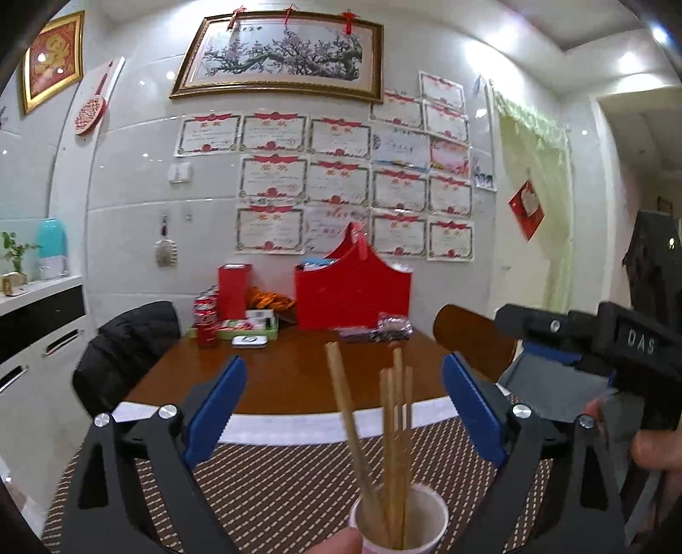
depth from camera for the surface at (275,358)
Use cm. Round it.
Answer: Somewhere near 65 cm.
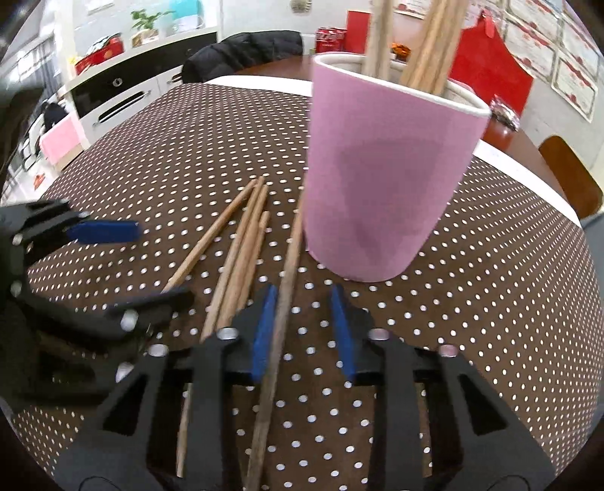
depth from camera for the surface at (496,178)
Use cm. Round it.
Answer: Somewhere near 22 cm.
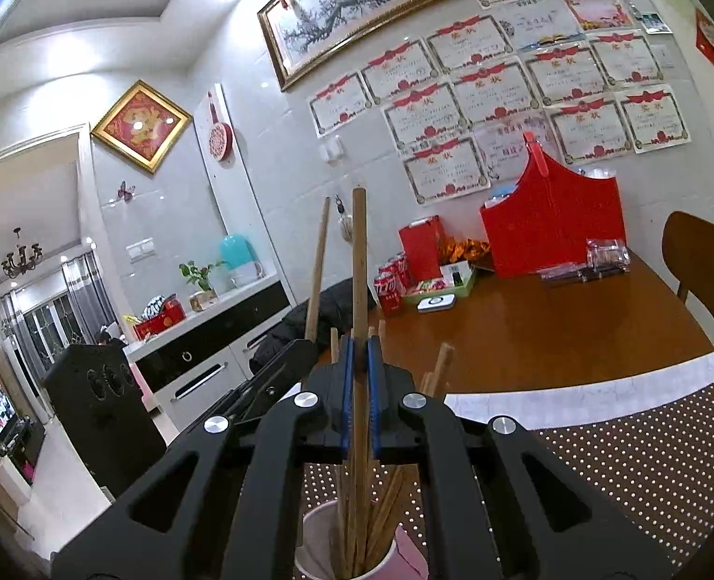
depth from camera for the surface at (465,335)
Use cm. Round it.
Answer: Somewhere near 55 cm.
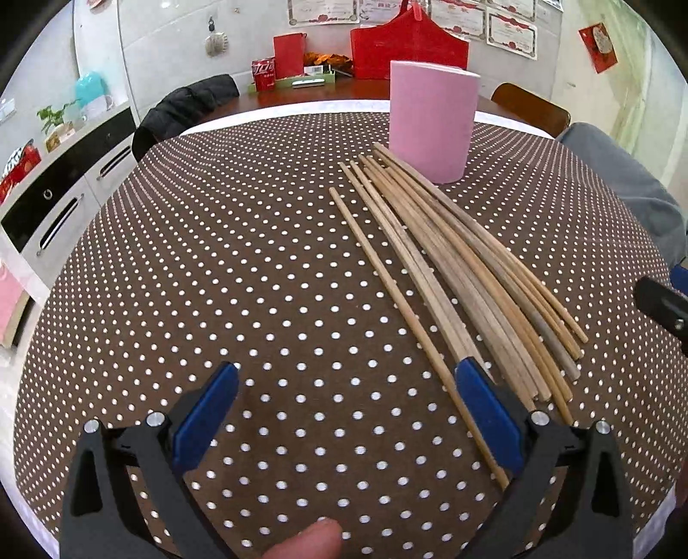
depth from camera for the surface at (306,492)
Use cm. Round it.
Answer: Somewhere near 9 cm.
